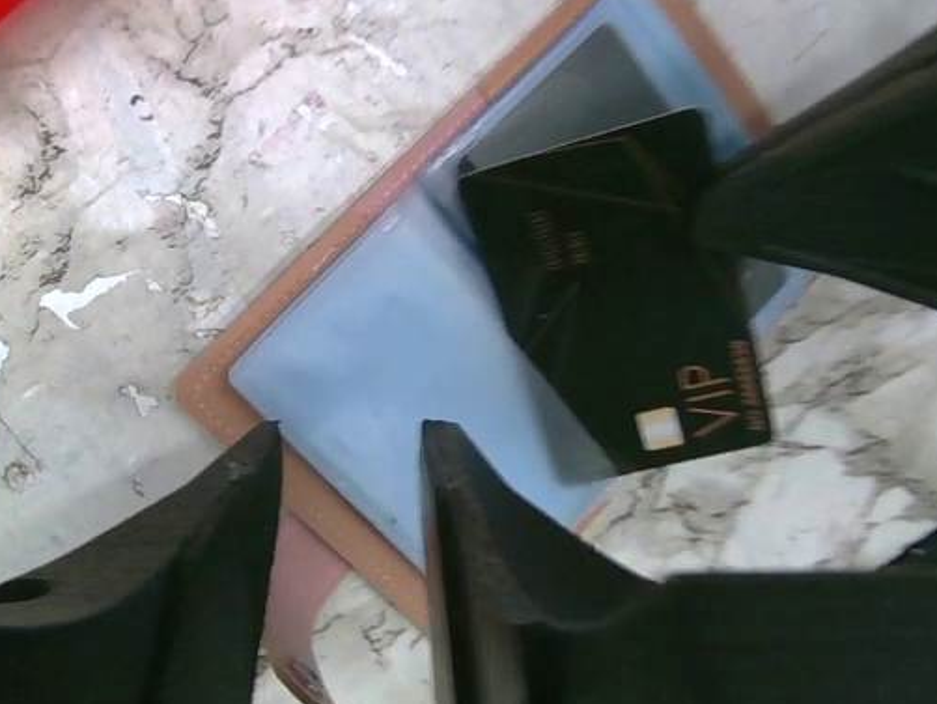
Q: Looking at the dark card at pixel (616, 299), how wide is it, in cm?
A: 5.1 centimetres
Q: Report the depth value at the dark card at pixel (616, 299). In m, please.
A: 0.183 metres
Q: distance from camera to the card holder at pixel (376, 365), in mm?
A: 192 millimetres
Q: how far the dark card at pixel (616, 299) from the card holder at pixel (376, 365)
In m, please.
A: 0.057 metres
